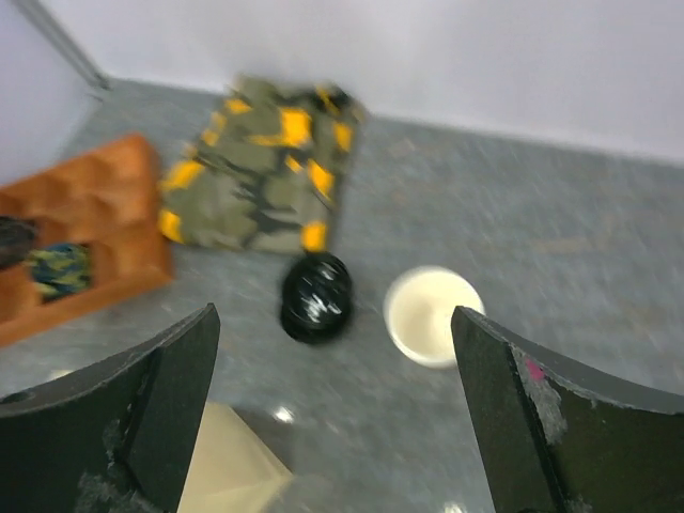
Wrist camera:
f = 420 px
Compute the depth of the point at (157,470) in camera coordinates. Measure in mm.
100
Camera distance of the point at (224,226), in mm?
584
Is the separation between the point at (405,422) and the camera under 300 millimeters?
No.
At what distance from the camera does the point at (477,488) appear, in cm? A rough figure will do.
43
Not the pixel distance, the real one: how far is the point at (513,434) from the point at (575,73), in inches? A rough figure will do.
21
